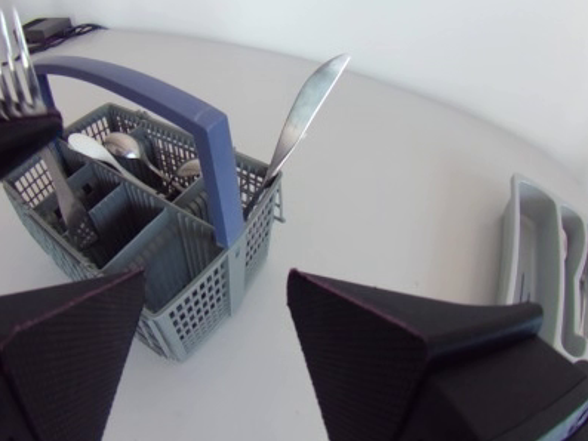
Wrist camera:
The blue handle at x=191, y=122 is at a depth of 15.0 centimeters.
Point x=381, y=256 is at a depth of 36.7 centimeters.
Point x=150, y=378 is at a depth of 25.4 centimeters.
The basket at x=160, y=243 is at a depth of 24.2 centimeters.
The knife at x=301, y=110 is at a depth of 24.0 centimeters.
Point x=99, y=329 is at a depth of 6.9 centimeters.
